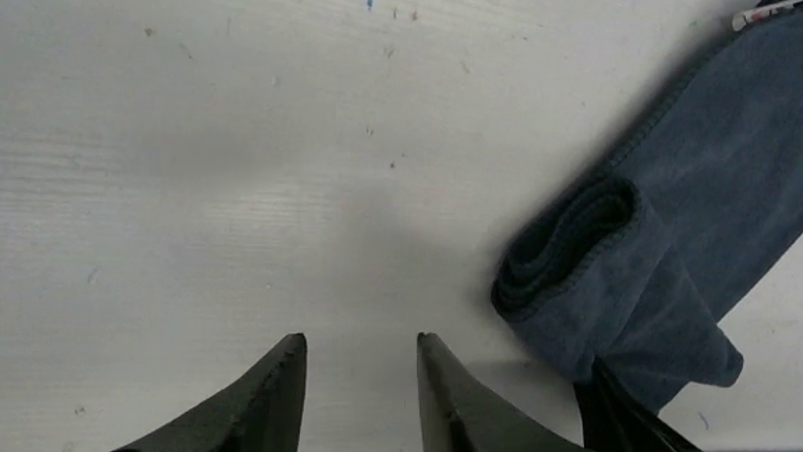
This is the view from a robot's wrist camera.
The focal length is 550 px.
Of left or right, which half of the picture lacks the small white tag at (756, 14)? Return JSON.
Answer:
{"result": "left"}
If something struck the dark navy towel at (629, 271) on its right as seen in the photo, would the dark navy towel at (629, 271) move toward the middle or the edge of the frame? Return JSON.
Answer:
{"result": "the middle"}
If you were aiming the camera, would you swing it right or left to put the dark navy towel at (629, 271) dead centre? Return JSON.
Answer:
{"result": "right"}
